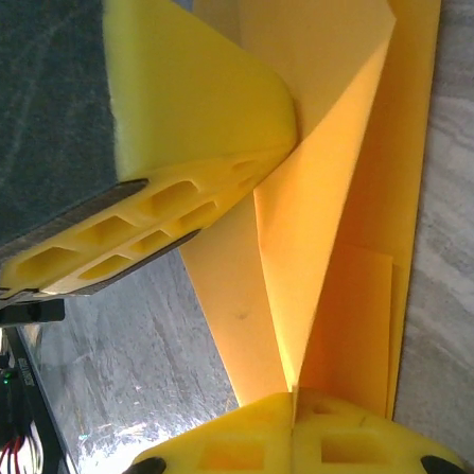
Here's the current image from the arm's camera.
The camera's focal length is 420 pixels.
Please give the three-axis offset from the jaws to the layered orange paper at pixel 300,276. Right 0.2 centimetres; up 2.6 centimetres; forward 1.6 centimetres.
